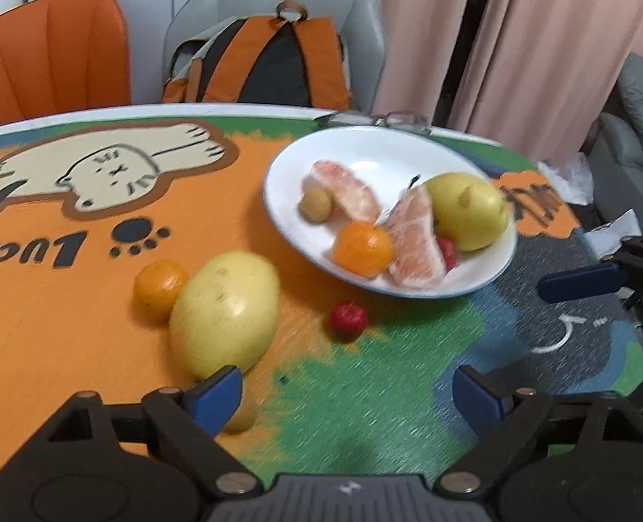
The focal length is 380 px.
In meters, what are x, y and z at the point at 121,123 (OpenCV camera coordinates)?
(-0.253, -0.174, 0.413)

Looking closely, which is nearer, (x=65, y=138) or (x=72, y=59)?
(x=65, y=138)

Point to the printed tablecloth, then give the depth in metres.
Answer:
(70, 338), 0.220 metres

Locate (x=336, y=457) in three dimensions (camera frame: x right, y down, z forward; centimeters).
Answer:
(0.7, 10.9, 19.4)

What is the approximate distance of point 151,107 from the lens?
444mm

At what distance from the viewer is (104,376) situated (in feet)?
0.680

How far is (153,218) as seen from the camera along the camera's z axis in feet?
0.997

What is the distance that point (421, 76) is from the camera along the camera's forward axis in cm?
142.5

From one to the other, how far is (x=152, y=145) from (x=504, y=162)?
0.424m

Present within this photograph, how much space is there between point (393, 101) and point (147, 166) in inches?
54.45

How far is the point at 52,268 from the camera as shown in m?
0.256

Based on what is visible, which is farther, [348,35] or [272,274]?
[348,35]

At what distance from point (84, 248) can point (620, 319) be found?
0.491 metres

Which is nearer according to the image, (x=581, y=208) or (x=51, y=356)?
(x=51, y=356)

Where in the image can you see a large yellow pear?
[224,313]

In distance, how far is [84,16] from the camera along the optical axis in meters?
0.683

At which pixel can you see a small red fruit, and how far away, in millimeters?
(348, 320), 235 millimeters

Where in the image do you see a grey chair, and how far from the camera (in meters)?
(353, 15), 0.657 meters

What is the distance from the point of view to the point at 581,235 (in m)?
0.361

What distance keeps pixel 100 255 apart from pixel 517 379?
330mm

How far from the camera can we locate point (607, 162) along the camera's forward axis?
144.0cm
